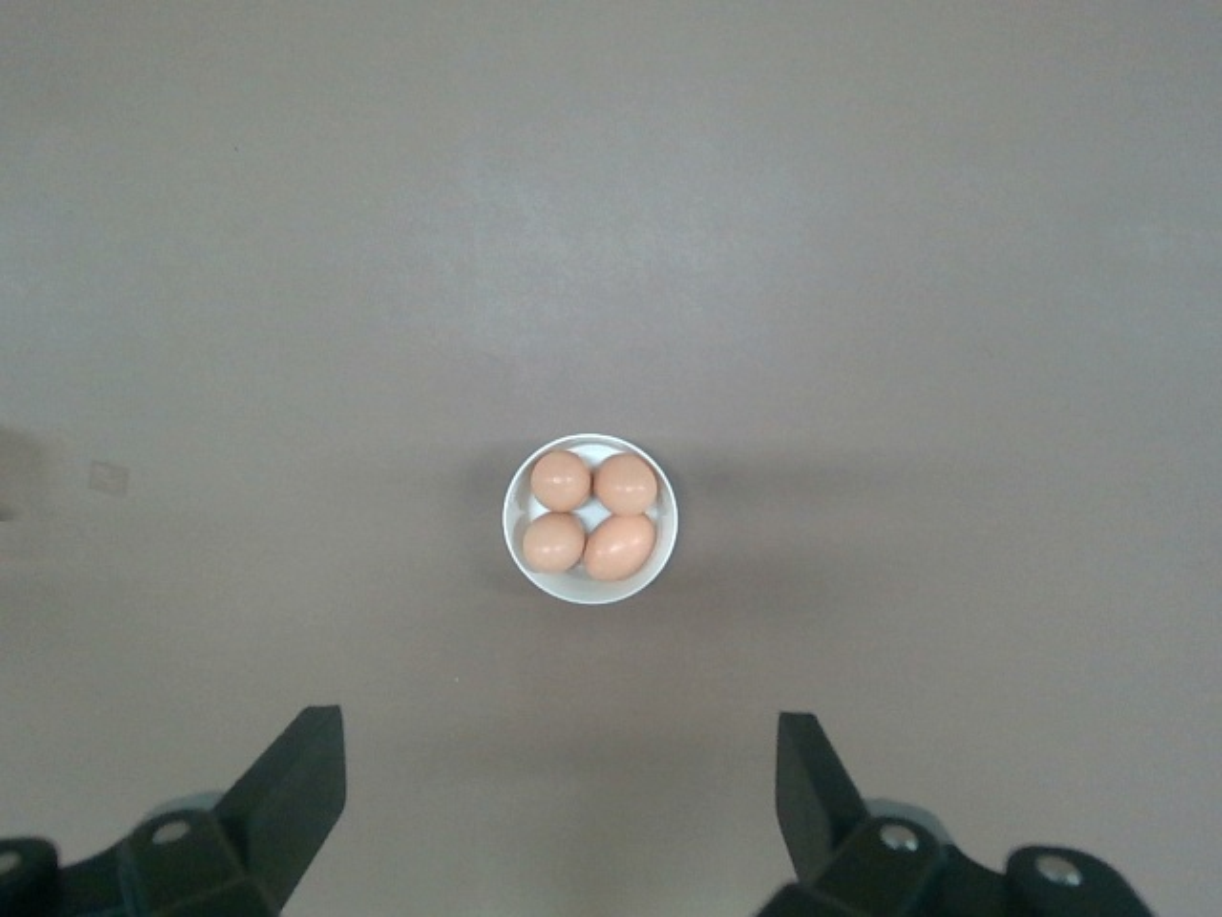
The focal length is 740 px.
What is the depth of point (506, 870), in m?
0.597
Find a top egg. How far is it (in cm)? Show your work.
Pixel: (558, 476)
Endpoints: (561, 451), (561, 511)
Size in the image = 511 − 451 = 60 px
True size ≈ 4.0 cm
Depth = focal length × true size / size in the image = 740 × 4.0 / 60 = 49.3 cm
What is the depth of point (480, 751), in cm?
58.1
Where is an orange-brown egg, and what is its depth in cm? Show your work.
Pixel: (554, 543)
Endpoints: (524, 542), (585, 542)
Size in the image = 585 − 524 = 61 px
True size ≈ 4.1 cm
Depth = focal length × true size / size in the image = 740 × 4.1 / 61 = 49.7 cm
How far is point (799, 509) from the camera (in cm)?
54.8
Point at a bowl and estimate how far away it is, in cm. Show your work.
Pixel: (575, 587)
Endpoints: (503, 519), (676, 519)
Size in the image = 676 − 503 = 173 px
True size ≈ 12.0 cm
Depth = focal length × true size / size in the image = 740 × 12.0 / 173 = 51.3 cm
